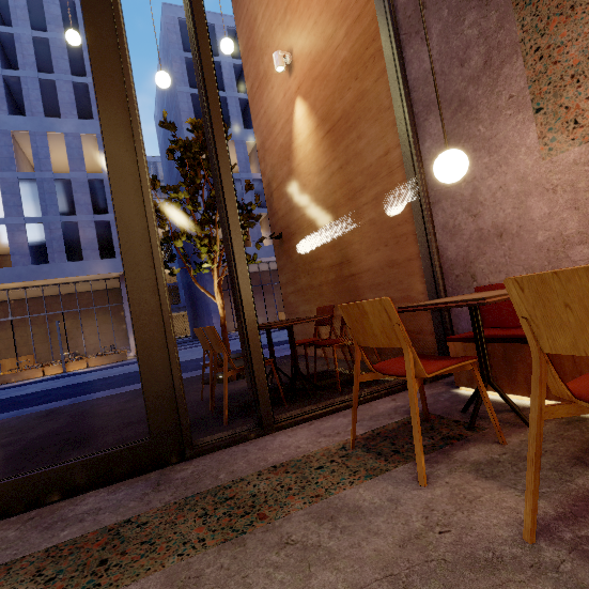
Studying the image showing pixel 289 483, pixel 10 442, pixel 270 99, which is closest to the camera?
pixel 289 483

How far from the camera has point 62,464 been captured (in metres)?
1.96

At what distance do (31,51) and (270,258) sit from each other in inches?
853

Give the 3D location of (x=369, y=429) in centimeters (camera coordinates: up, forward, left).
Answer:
(-90, 228, -49)

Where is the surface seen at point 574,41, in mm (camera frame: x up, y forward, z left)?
(1598, 2272, -1765)

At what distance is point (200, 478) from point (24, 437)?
9.63 feet

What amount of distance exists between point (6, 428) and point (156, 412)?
140 inches

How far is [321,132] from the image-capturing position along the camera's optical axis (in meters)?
4.94

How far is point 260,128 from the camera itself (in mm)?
6831

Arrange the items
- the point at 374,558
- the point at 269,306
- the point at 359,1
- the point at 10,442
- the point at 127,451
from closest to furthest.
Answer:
1. the point at 374,558
2. the point at 127,451
3. the point at 10,442
4. the point at 359,1
5. the point at 269,306

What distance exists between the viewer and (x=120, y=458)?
6.84ft

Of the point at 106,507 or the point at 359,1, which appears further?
the point at 359,1

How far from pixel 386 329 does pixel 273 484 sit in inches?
38.7

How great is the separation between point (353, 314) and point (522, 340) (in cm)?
125

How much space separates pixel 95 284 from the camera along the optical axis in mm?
27187

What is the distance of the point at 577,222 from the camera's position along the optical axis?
2.37 meters

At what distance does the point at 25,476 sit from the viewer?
1.88m

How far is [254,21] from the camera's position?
21.0 feet

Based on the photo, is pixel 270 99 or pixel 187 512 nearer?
pixel 187 512

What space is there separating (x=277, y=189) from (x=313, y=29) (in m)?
2.45

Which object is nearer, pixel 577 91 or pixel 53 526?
pixel 53 526

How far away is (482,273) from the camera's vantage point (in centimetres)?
302

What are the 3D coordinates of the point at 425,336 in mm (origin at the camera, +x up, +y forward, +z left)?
(-449, 3680, -1391)
